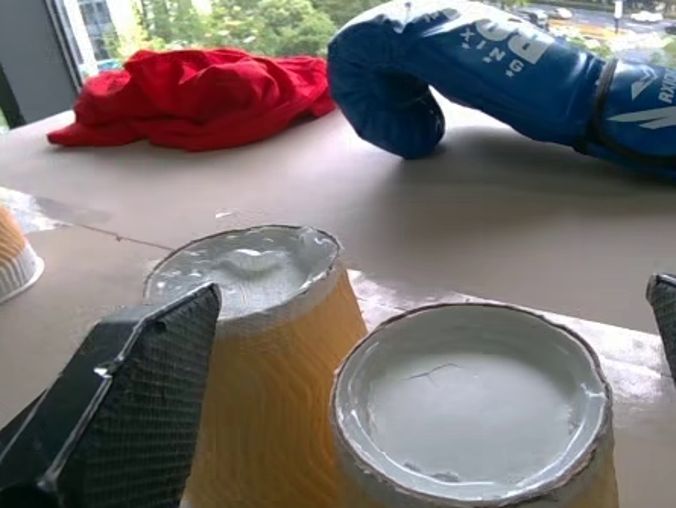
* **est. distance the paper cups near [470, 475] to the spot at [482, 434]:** 0.3 inches
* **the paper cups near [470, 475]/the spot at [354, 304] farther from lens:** the spot at [354, 304]
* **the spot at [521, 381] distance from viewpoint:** 4.4 inches
